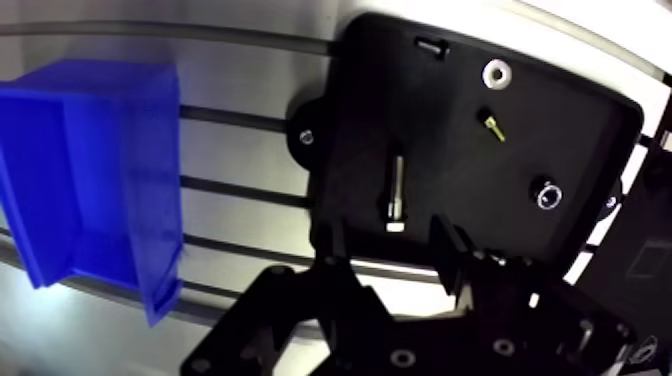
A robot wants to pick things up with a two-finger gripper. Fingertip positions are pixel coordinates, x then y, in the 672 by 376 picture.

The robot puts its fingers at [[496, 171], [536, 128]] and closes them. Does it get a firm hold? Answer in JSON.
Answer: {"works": false, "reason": "misses"}

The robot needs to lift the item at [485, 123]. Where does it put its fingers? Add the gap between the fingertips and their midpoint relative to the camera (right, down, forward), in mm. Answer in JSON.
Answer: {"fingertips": [[460, 149], [517, 100]], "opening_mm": 46, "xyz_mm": [98, -39, 207]}

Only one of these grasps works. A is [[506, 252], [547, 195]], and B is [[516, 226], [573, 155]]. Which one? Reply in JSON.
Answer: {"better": "B", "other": "finger_hits_object"}

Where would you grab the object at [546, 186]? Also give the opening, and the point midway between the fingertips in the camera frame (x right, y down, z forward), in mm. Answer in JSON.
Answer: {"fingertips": [[522, 210], [564, 169]], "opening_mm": 40, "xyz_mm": [147, -1, 224]}

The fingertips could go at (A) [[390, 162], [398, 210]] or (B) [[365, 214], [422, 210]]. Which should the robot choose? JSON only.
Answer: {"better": "B", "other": "too_narrow"}

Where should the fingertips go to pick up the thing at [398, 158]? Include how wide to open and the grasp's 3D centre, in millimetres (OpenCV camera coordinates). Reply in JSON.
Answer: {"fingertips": [[367, 188], [421, 186]], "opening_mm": 33, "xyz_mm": [44, -3, 228]}

